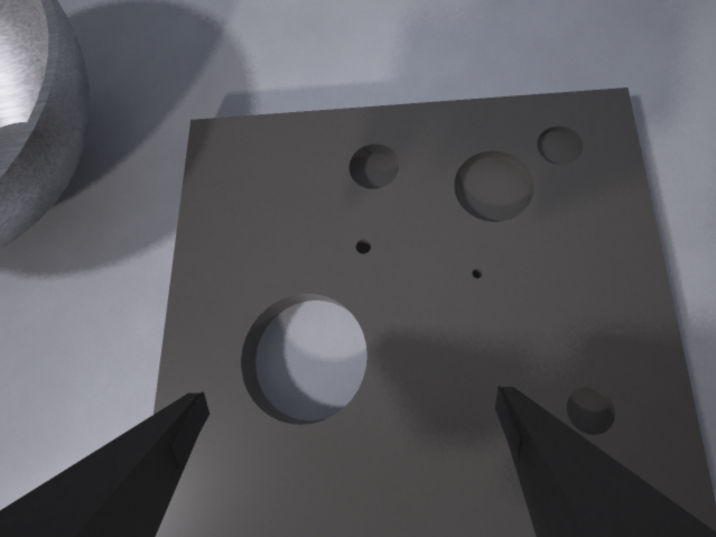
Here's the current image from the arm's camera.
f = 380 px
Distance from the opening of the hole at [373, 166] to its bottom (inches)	0.3
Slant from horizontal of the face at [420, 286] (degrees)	0
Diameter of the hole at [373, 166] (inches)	0.9
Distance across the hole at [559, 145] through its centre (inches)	0.8
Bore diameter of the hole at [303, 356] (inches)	2.1
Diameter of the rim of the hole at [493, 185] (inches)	1.4
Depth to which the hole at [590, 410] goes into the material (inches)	0.2
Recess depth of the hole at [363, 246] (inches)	0.3
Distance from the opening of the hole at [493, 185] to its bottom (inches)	0.2
